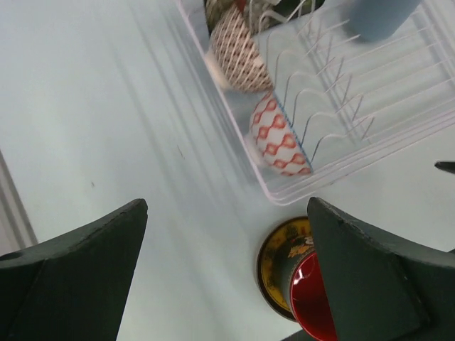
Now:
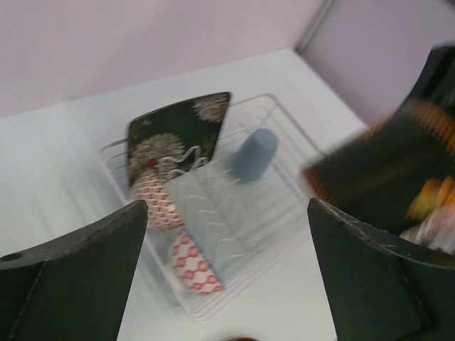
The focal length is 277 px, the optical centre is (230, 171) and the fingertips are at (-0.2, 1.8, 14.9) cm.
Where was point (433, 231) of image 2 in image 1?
out of view
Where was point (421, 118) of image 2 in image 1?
out of view
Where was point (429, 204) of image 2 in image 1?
out of view
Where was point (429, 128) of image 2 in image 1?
out of view
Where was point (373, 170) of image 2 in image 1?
out of view
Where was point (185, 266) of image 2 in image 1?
[267, 138]
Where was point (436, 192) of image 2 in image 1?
out of view
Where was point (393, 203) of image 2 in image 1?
out of view
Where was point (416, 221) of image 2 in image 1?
out of view
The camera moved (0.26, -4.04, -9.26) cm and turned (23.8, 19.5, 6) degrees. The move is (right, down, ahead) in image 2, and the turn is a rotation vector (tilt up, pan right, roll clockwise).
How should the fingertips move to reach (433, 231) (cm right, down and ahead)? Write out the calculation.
Same point in image 1: out of view, so can't triangulate
Depth by eye ~ 18.5 cm
Right of the camera = (x - centre x) * depth / focal length = (433 - 230) * 18.5 / 277 = 13.6 cm
Down from the camera = (y - centre y) * depth / focal length = (231 - 171) * 18.5 / 277 = 4.0 cm
From the fingertips = (right, down, depth) - fingertips = (13.6, 4.0, 18.5) - (-0.2, 1.8, 14.9) = (13.8, 2.2, 3.6) cm
Between the fingers? no
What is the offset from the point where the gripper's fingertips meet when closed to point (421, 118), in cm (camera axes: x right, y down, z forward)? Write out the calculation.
Same point in image 1: out of view, so can't triangulate
Depth by eye ~ 19.8 cm
Right of the camera ~ 13.8 cm
Down from the camera ~ -3.9 cm
From the fingertips = (right, down, depth) - fingertips = (13.8, -3.9, 19.8) - (-0.2, 1.8, 14.9) = (14.0, -5.7, 4.9) cm
Between the fingers? no
